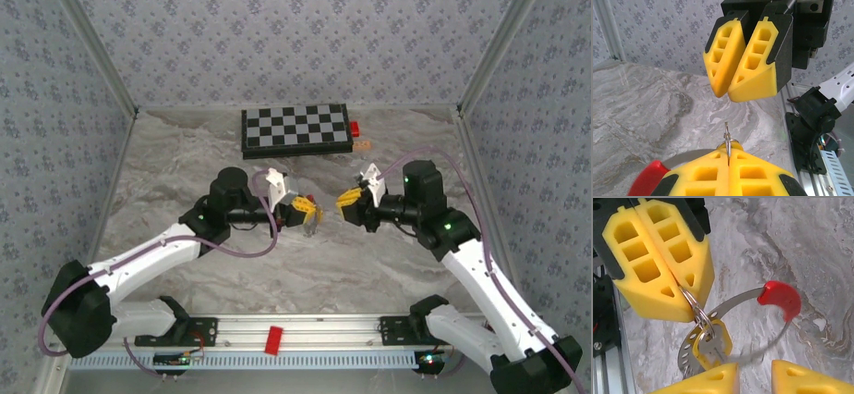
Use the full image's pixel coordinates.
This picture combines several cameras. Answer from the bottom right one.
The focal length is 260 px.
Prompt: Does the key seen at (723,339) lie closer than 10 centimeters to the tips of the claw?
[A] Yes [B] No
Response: A

